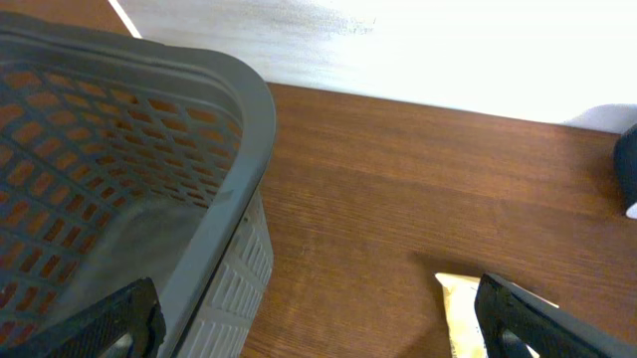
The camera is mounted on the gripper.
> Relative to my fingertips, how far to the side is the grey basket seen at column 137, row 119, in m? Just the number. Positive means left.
+0.160
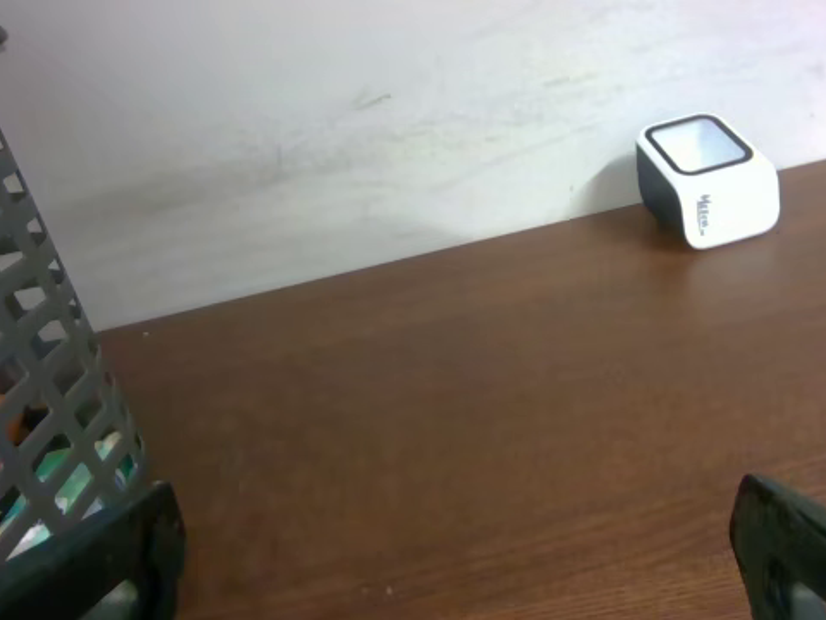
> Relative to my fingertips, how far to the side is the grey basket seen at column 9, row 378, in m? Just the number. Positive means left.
+0.216
